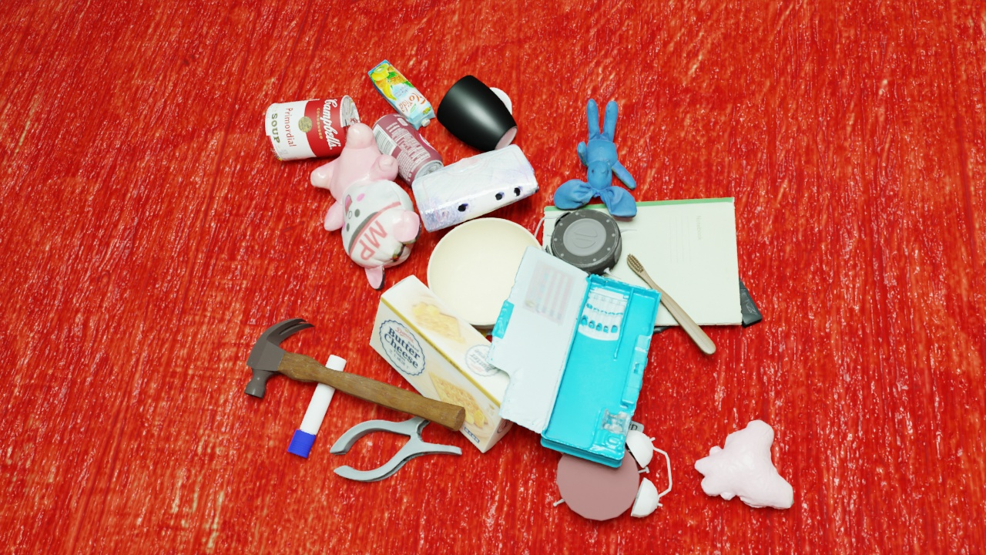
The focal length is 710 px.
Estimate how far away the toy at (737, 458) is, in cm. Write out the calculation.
Edge pixels: (701, 486), (792, 486)
True span ≈ 10.2 cm
Span in pixels = 792 − 701 = 91 px
Depth = focal length × true span / span in pixels = 710 × 10.2 / 91 = 79.6 cm
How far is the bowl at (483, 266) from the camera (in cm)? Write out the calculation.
Edge pixels: (513, 221), (455, 314)
True span ≈ 14.2 cm
Span in pixels = √((513 − 455)² + (314 − 221)²) = 110 px
Depth = focal length × true span / span in pixels = 710 × 14.2 / 110 = 91.7 cm
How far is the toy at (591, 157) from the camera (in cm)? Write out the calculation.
Edge pixels: (614, 100), (614, 216)
True span ≈ 15.8 cm
Span in pixels = 216 − 100 = 116 px
Depth = focal length × true span / span in pixels = 710 × 15.8 / 116 = 96.7 cm
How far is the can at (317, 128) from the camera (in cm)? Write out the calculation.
Edge pixels: (265, 131), (359, 121)
True span ≈ 14.2 cm
Span in pixels = √((359 − 265)² + (131 − 121)²) = 95 px
Depth = focal length × true span / span in pixels = 710 × 14.2 / 95 = 106.1 cm
